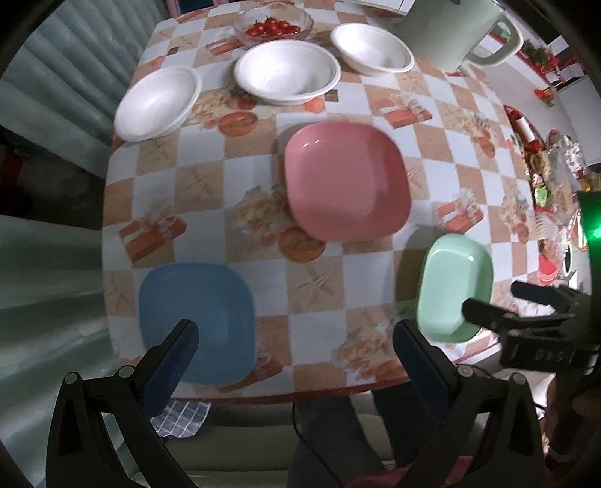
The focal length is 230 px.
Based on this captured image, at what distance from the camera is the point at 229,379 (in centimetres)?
21.4

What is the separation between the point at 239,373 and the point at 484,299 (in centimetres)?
32.2

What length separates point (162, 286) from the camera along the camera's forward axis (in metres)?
0.214

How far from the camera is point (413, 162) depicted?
235 millimetres

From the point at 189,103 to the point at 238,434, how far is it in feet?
2.941

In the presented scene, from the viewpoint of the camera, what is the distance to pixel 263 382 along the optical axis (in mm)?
223

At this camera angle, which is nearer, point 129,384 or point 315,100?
point 129,384

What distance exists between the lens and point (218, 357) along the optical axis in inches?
8.52

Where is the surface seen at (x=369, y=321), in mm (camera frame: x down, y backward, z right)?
(71, -231, 77)

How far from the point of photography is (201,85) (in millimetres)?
217

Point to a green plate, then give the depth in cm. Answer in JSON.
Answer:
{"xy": [455, 289], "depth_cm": 23.7}

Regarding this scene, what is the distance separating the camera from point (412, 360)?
0.078 metres

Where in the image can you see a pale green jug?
(455, 29)

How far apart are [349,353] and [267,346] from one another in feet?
0.287

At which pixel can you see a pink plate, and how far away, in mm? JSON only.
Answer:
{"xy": [346, 184], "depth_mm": 232}

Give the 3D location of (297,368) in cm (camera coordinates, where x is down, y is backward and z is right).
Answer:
(12.2, -22.5, 0.0)

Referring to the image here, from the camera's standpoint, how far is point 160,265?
0.214 m

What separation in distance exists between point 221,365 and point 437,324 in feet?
0.834

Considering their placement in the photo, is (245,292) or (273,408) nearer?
(245,292)

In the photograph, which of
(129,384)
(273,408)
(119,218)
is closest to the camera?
(129,384)

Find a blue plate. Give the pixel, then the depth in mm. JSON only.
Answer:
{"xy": [219, 316], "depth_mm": 219}
